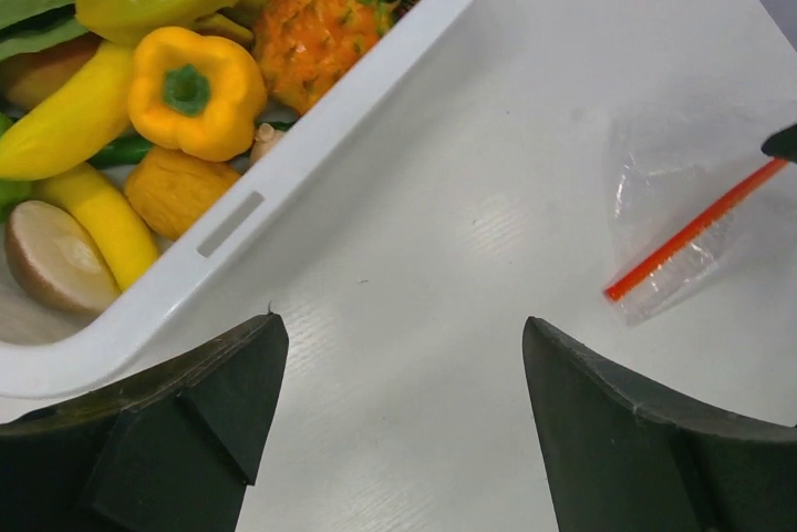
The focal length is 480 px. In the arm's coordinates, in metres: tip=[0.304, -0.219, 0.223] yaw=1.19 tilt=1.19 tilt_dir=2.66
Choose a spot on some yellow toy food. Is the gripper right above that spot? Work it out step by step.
Yellow toy food: pixel (177, 183)
Spot straight below the gripper: (343, 374)
Error right in the picture ≈ -0.113 m
Error up in the picture ≈ 0.109 m
Picture right, in the arm's axes = (cos(yaw), sin(yaw)) = (cos(1.19), sin(1.19)) = (0.372, 0.928)
Picture up, in the arm's axes = (-sin(yaw), cos(yaw)) = (-0.928, 0.372)
Move = error right · picture right + error up · picture up = -0.113 · (0.372, 0.928) + 0.109 · (-0.928, 0.372) = (-0.143, -0.064) m
New position = tip + move = (0.304, -0.219) + (-0.143, -0.064) = (0.161, -0.283) m
Length of the move = √((-0.143)² + (-0.064)²) = 0.157 m
Lined up (within 0.02 m)? 0.157 ≥ 0.02, so no
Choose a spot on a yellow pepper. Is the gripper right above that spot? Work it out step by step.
Yellow pepper: pixel (197, 99)
Spot straight below the gripper: (343, 374)
Error right in the picture ≈ -0.099 m
Error up in the picture ≈ 0.143 m
Picture right, in the arm's axes = (cos(yaw), sin(yaw)) = (cos(1.19), sin(1.19)) = (0.372, 0.928)
Picture up, in the arm's axes = (-sin(yaw), cos(yaw)) = (-0.928, 0.372)
Move = error right · picture right + error up · picture up = -0.099 · (0.372, 0.928) + 0.143 · (-0.928, 0.372) = (-0.170, -0.039) m
New position = tip + move = (0.304, -0.219) + (-0.170, -0.039) = (0.134, -0.258) m
Length of the move = √((-0.170)² + (-0.039)²) = 0.174 m
Lined up (within 0.02 m)? 0.174 ≥ 0.02, so no
